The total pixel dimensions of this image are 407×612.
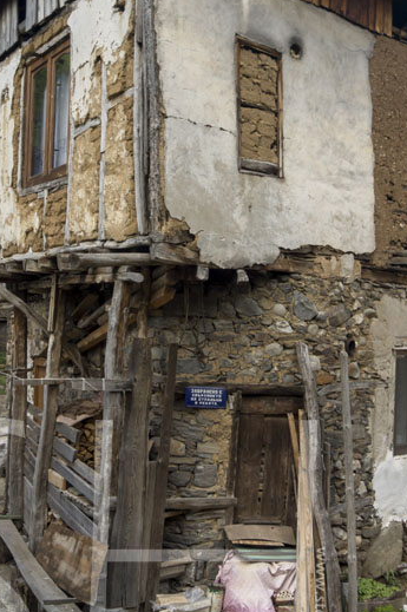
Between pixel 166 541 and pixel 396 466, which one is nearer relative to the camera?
pixel 166 541

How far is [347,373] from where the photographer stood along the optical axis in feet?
23.9

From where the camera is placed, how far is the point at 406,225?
8371 millimetres

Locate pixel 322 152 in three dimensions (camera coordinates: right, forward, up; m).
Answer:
(1.33, 7.40, 1.71)

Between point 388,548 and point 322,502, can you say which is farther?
point 388,548

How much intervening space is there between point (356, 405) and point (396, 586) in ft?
7.08

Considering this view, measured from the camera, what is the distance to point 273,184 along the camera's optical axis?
6915 millimetres

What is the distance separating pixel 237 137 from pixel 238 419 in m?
2.87

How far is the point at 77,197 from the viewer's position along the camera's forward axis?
23.1 ft

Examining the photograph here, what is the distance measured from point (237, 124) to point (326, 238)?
1668mm

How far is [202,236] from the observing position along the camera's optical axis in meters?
6.28

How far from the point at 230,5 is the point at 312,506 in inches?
200

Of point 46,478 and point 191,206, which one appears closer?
point 191,206

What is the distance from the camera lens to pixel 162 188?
598 centimetres

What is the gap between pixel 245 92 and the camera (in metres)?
6.73

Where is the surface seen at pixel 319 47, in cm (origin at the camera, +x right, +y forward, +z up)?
(131, 744, 293)

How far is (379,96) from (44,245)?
444 cm

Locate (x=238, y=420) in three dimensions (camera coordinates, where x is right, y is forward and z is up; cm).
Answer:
(36, 701, -116)

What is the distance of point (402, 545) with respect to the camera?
833 cm

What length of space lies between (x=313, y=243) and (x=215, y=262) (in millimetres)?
1407

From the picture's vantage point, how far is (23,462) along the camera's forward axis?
29.0ft
